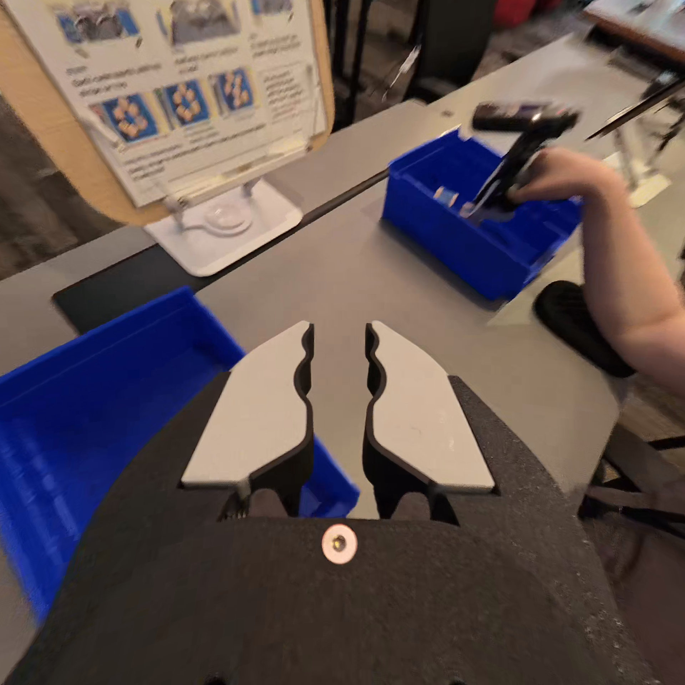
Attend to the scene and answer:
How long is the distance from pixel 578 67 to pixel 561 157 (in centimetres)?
128.1

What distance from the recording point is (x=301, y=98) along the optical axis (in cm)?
37.3

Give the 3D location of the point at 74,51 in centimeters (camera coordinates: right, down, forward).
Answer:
(-21.4, -23.2, 23.0)

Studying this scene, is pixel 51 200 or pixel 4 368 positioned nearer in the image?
pixel 4 368

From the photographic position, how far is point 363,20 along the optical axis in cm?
80.5

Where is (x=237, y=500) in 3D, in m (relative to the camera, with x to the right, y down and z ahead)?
(-0.023, 0.034, 0.062)

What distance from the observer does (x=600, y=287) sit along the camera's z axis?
0.433 metres

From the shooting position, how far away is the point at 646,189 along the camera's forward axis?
789 millimetres

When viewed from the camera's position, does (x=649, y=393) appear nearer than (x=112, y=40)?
No

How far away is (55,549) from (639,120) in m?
1.364

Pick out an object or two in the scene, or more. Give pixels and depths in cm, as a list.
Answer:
- grey table [333, 259]: 49.5 cm
- white stand [229, 226]: 48.2 cm
- instruction sheet [178, 92]: 28.3 cm

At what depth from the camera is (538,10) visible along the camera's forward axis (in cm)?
352.4

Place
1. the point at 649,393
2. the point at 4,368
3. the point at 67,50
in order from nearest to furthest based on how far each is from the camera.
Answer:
the point at 67,50 → the point at 4,368 → the point at 649,393

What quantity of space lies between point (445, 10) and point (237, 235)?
1.296 meters

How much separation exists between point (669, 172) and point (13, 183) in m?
2.629

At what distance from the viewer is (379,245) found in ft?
1.723

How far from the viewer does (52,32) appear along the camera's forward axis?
21.9cm

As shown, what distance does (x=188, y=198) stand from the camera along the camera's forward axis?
0.319 m
